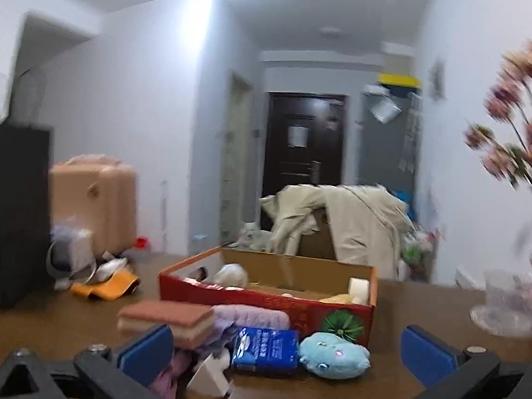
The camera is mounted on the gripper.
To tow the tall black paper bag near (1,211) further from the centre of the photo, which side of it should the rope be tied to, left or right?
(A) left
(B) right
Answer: (A) left
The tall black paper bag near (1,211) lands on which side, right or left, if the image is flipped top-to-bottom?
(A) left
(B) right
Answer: (A) left
